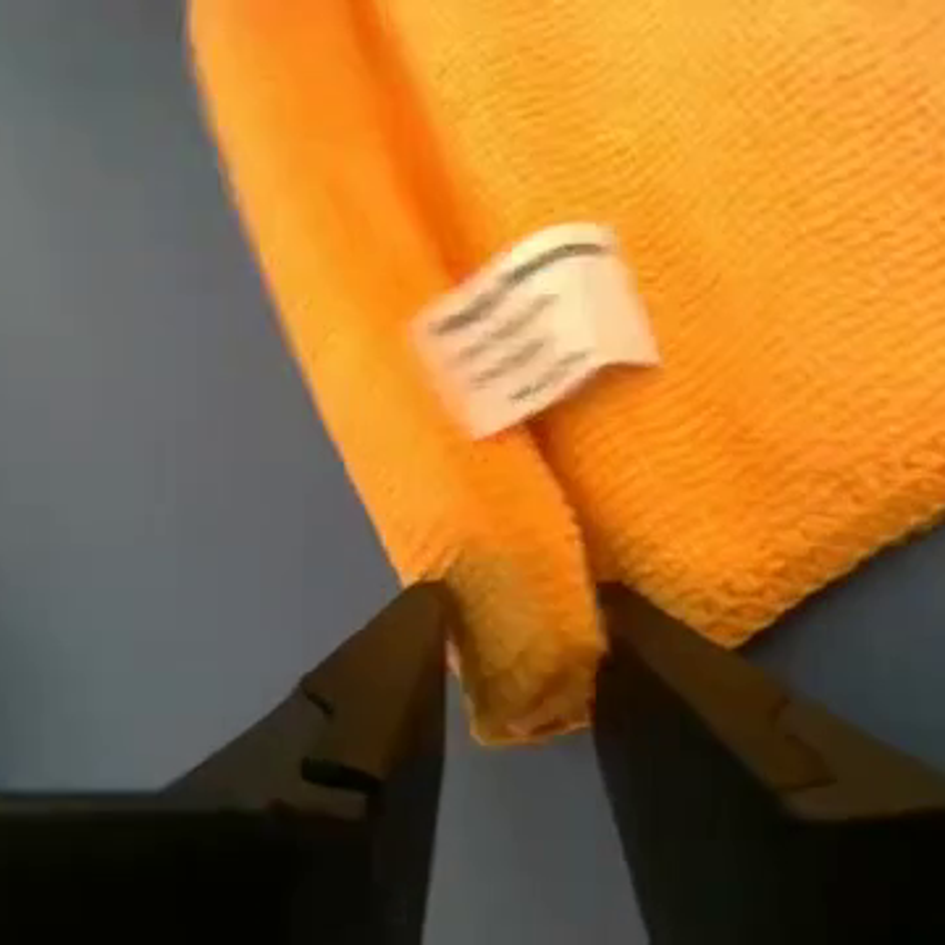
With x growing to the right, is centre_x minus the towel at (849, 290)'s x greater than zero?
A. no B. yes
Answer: A
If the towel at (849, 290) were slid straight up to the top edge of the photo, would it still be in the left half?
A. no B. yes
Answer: A
